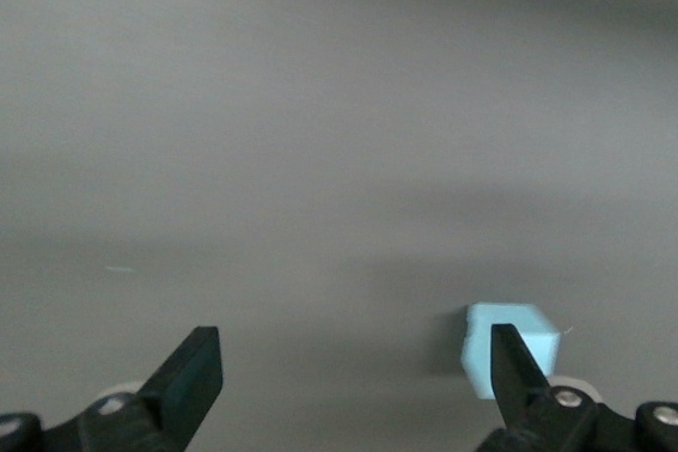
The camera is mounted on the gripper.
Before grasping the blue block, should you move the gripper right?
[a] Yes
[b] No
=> [a] Yes
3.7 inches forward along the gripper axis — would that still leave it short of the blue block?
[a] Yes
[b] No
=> [a] Yes
